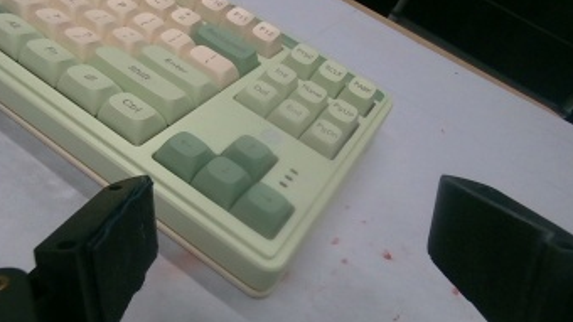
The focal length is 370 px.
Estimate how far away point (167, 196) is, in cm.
13.7
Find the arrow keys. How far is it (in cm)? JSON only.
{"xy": [228, 181], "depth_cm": 13.8}
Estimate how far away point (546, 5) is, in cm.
124.1
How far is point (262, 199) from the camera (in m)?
0.14
